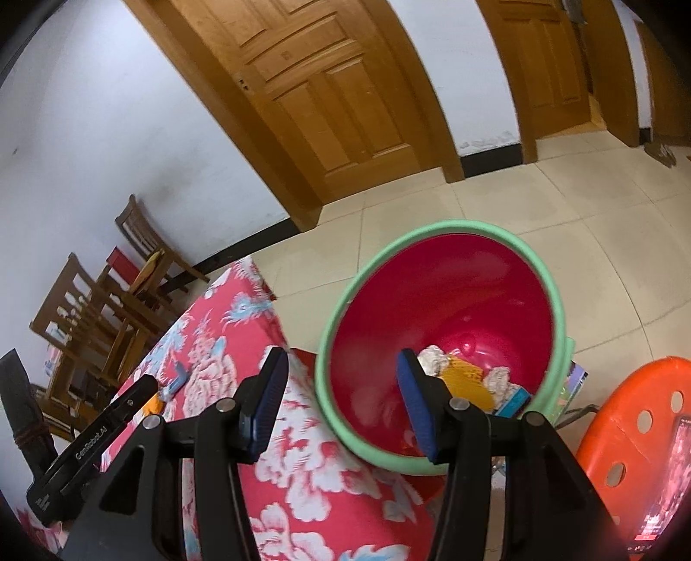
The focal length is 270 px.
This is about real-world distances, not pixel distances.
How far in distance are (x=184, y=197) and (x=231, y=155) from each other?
1.663 ft

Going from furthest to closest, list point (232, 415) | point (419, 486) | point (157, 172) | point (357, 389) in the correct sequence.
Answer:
point (157, 172) > point (357, 389) > point (419, 486) > point (232, 415)

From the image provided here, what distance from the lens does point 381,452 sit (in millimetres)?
174

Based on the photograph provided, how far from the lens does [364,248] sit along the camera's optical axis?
1.217m

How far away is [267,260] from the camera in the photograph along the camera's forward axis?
159.6 cm

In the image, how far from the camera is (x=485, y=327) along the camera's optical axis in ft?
1.259

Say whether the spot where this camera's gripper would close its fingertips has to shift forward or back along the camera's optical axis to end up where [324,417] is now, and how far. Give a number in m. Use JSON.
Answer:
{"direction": "forward", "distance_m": 0.086}

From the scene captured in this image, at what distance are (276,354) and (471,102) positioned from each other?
127.7cm

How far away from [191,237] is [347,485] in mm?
1982

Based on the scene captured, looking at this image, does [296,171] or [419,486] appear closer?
[419,486]

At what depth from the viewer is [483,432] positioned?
0.197 ft

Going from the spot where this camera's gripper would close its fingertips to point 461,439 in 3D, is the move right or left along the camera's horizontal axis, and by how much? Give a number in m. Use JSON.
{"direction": "right", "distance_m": 0.032}

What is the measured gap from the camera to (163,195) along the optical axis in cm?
141.4

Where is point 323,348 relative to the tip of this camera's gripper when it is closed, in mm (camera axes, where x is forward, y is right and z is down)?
(150, -23, 30)

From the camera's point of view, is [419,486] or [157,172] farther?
[157,172]

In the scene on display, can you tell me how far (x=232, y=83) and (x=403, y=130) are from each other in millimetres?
971

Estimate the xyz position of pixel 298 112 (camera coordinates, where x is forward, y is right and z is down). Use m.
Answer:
(1.195, -0.241, -0.935)

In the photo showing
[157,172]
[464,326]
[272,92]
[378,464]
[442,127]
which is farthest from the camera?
[157,172]

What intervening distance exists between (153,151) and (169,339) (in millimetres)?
1443

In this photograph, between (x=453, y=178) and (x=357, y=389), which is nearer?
(x=357, y=389)

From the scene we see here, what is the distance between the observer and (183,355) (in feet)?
1.190

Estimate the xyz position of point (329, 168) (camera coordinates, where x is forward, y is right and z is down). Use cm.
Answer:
(145.5, -8.3, -68.8)

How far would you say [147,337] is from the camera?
42.42 inches

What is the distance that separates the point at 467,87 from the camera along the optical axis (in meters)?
0.813

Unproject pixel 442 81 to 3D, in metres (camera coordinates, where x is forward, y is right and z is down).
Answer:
(0.816, 0.419, -0.866)

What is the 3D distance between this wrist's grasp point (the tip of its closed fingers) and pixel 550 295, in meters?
0.175

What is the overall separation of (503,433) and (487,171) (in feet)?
4.575
